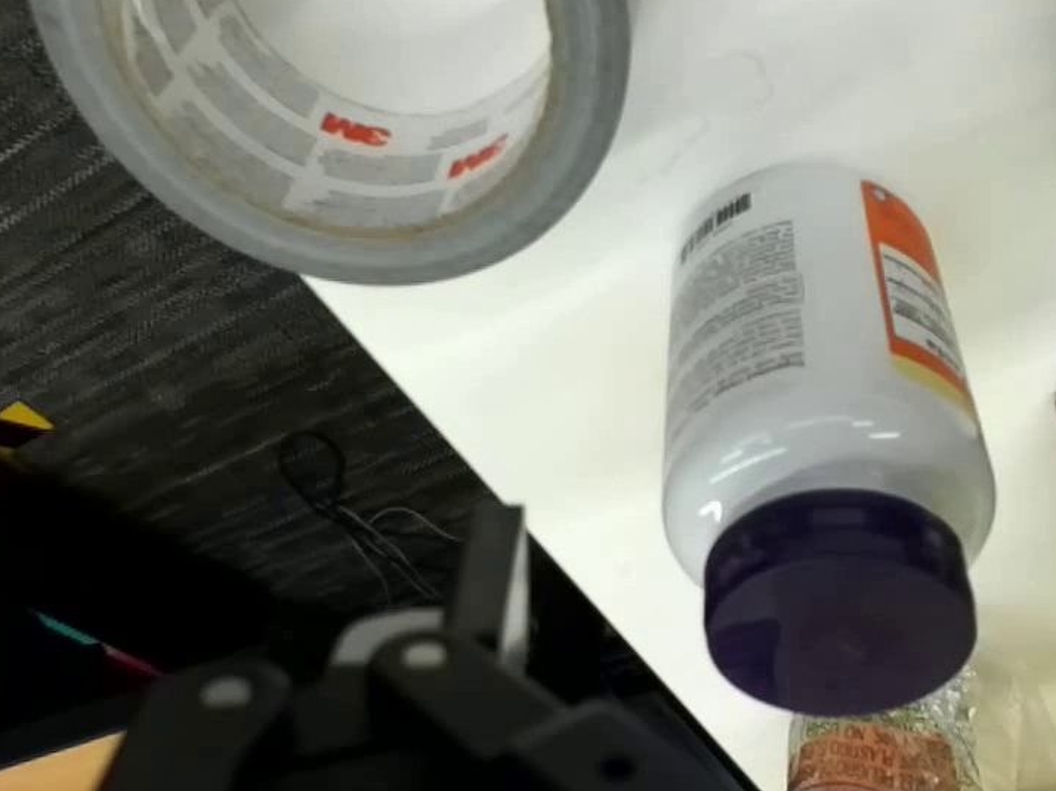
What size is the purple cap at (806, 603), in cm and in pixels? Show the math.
Actual size ≈ 4.4 cm
Edge pixels: (704, 603), (972, 603)
Size in the image = 972 − 704 = 268 px
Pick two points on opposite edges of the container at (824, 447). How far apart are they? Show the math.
Actual size ≈ 5.7 cm
Edge pixels: (666, 439), (982, 439)
Size in the image = 982 − 666 = 316 px
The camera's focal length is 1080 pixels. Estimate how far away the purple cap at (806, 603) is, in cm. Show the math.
Depth = focal length × actual size ÷ size in the image = 1080 × 4.4 ÷ 268 = 17.7 cm
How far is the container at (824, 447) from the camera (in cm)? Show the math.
Depth = focal length × actual size ÷ size in the image = 1080 × 5.7 ÷ 316 = 19.5 cm
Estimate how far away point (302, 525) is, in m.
1.510
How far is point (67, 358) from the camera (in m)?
1.333
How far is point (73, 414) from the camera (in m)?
1.398
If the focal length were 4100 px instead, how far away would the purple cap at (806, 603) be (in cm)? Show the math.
Depth = focal length × actual size ÷ size in the image = 4100 × 4.4 ÷ 268 = 67.3 cm
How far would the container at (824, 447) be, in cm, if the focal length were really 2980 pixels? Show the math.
Depth = focal length × actual size ÷ size in the image = 2980 × 5.7 ÷ 316 = 53.8 cm
